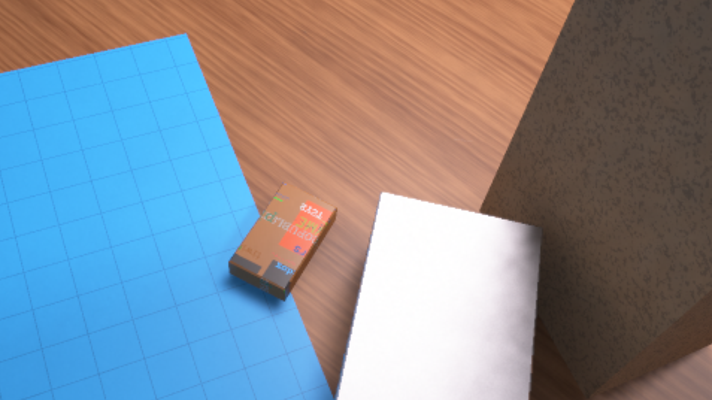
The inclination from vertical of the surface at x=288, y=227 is 90 degrees.
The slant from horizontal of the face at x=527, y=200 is 90 degrees.
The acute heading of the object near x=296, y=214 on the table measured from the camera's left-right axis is 63 degrees.
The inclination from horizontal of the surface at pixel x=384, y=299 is 0 degrees.
